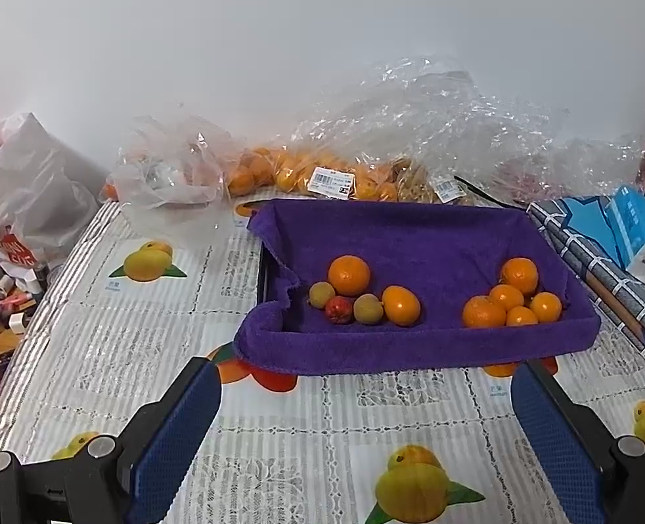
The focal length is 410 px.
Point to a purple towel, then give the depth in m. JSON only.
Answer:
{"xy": [411, 243], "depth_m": 0.472}

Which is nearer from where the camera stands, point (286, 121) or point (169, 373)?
point (169, 373)

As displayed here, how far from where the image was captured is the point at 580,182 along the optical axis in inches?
22.64

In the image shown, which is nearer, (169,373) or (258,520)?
(258,520)

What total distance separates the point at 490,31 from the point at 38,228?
0.748 metres

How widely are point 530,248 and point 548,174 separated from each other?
199 millimetres

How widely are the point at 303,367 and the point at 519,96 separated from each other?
1.795 ft

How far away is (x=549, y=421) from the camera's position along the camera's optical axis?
0.081 metres

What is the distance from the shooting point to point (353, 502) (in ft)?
0.784

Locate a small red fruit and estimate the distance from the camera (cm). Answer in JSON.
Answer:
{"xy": [337, 310], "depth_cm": 35.7}

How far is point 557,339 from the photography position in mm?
332

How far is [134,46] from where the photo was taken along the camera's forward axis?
510 mm

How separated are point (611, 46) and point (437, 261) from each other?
52.6 cm

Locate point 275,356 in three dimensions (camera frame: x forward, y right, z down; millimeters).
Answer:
(316, -38, 75)

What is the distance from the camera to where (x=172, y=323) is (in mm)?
360

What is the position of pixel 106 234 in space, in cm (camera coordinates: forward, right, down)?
(45.6, -27.2, -3.2)

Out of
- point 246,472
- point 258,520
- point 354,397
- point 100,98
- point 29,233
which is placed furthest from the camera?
point 100,98

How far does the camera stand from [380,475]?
0.256 meters

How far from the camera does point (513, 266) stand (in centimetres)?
38.9
